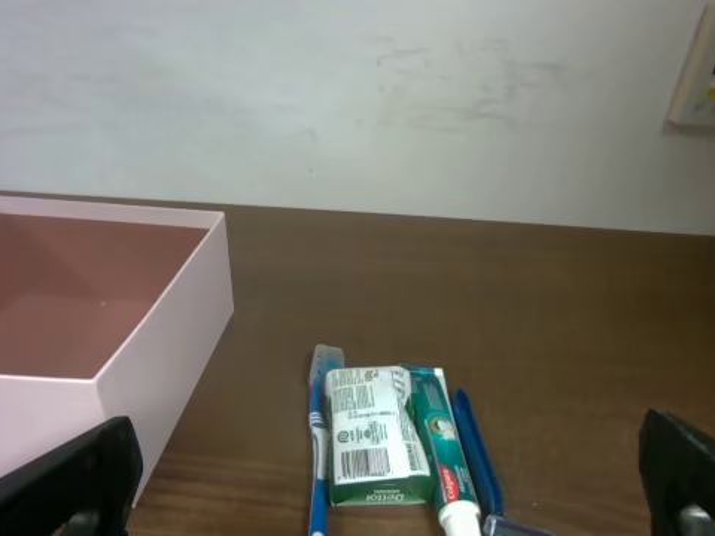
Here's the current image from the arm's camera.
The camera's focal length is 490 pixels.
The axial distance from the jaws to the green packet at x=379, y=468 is 11.5cm.
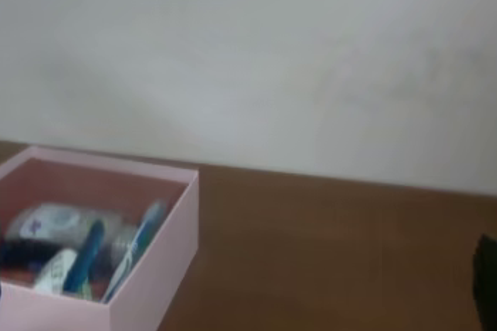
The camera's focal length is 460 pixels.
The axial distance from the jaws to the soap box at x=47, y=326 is 13.9cm.
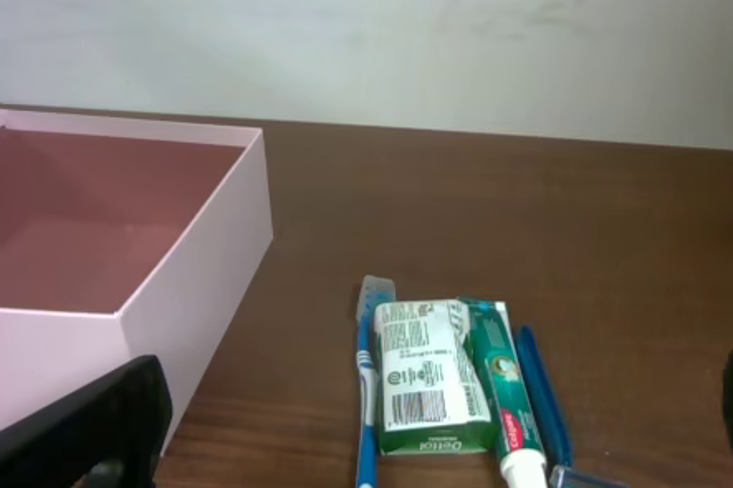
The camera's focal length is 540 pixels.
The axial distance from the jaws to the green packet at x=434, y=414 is 11.4cm.
